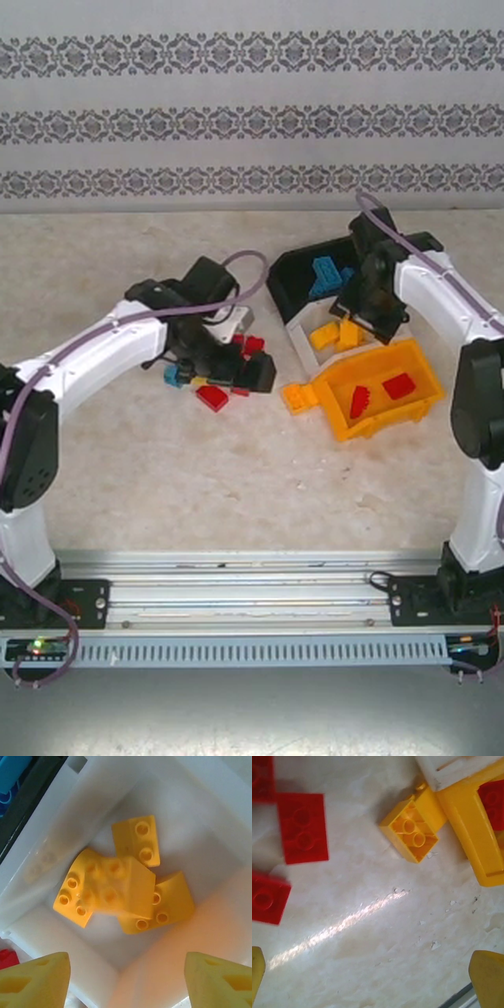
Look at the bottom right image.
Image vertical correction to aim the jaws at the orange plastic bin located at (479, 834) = Up.
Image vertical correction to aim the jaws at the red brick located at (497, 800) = Up.
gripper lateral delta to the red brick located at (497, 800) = 13 cm to the right.
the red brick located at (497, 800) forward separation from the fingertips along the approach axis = 15 cm.
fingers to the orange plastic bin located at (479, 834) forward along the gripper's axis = 12 cm.
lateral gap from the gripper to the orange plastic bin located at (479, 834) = 10 cm to the right.
